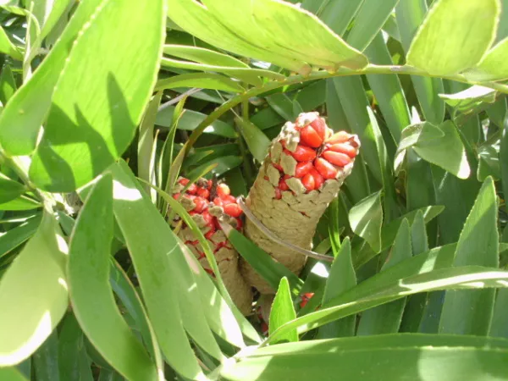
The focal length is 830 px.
Ranking the green leaf at pixel (x=204, y=274) and the thin twig at pixel (x=277, y=238) by depth, the farther comes out as the thin twig.
In the real world, the longest dimension of the thin twig at pixel (x=277, y=238) is about 3.0 inches.
The length of the red seed at pixel (x=344, y=149) is about 0.7 inches.
